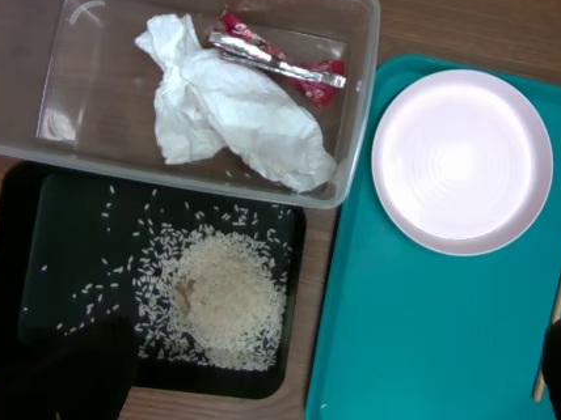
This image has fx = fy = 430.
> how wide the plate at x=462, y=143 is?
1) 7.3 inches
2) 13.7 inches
1
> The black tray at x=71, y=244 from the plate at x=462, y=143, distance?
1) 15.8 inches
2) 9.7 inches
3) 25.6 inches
1
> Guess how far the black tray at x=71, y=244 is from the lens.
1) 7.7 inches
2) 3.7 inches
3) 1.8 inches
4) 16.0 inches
4
